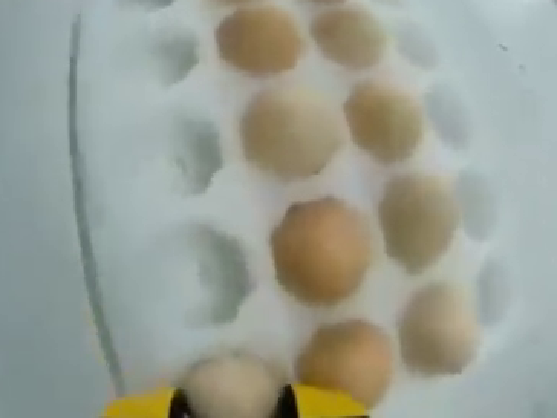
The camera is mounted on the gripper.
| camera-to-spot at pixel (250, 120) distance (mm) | 129 |
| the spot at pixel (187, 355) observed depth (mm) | 113 |
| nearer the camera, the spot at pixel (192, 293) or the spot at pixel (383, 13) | spot at pixel (192, 293) |
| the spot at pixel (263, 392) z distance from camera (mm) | 95 |
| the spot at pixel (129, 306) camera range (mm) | 110 |
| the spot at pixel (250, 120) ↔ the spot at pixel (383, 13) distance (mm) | 129 |
